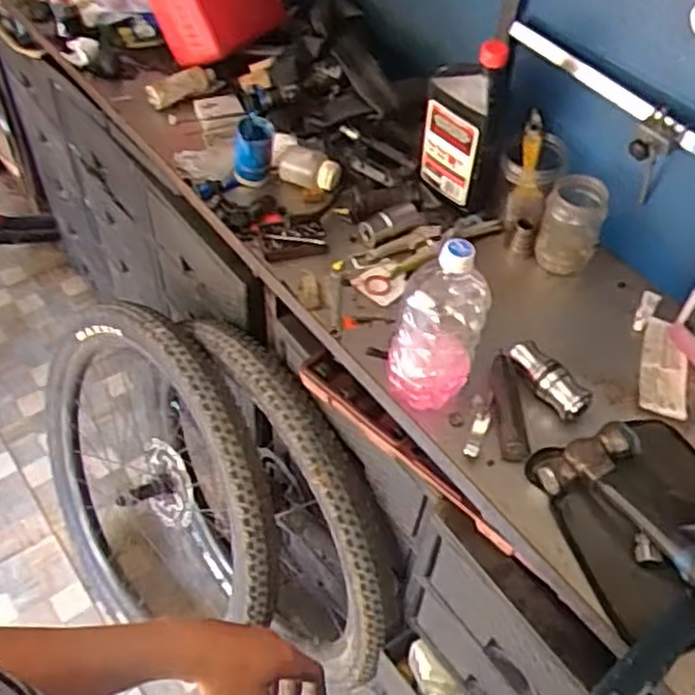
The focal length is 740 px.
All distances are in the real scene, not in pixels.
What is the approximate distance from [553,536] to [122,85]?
0.93 m

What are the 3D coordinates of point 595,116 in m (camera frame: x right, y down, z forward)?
(0.303, -0.281, 0.898)

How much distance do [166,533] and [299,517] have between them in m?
0.36

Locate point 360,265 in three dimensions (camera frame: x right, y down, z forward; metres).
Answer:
(0.017, -0.108, 0.976)

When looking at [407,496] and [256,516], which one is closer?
[407,496]

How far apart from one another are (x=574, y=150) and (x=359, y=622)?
721 mm

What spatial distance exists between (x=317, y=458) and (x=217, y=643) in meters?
0.44

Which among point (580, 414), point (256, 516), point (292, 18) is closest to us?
point (580, 414)

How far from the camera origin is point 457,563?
0.88 m

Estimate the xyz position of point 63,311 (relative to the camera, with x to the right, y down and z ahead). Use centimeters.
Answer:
(-74.3, -9.5, 192.6)

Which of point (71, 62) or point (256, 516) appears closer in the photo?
point (256, 516)

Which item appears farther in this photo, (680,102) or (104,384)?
(104,384)

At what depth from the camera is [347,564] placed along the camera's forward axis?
103.1cm

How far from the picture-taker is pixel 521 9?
0.91 meters

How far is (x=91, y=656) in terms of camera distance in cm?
54.7

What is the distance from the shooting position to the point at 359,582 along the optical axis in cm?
103.8

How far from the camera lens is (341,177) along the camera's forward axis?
3.514 feet

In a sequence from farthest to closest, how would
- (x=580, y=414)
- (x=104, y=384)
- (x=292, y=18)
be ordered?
(x=104, y=384) → (x=292, y=18) → (x=580, y=414)

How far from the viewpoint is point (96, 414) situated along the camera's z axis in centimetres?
163.8

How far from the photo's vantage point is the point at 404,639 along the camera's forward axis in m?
1.09

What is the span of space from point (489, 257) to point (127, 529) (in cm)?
98.0

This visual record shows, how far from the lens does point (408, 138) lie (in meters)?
1.08

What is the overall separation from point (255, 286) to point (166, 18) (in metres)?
0.45
